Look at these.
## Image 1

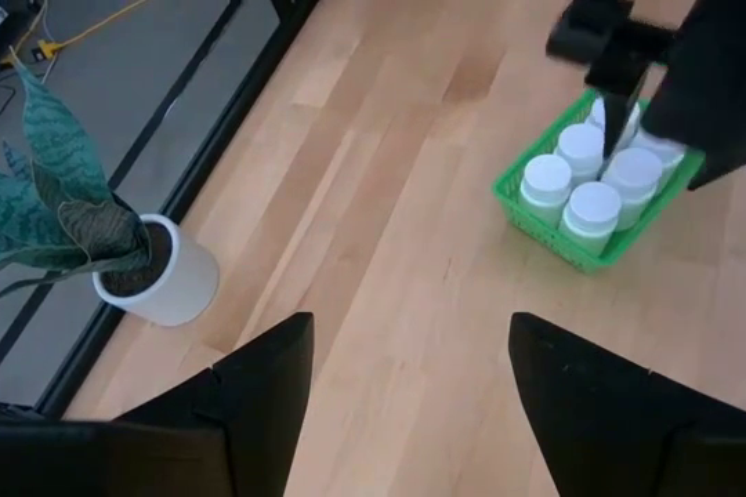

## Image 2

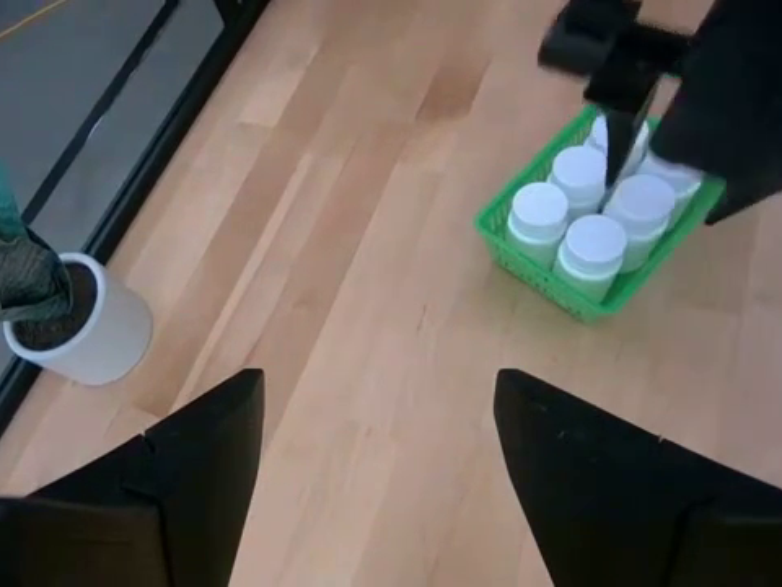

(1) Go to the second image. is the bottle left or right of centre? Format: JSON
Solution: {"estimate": "right"}
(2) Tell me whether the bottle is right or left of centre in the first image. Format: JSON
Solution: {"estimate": "right"}
